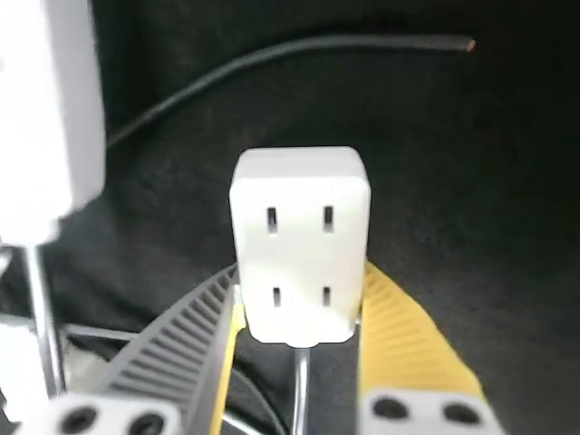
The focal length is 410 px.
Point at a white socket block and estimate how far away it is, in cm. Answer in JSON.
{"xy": [301, 199], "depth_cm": 8.9}
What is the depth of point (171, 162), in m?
0.110
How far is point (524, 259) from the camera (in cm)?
12.1
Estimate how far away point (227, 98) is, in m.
0.102
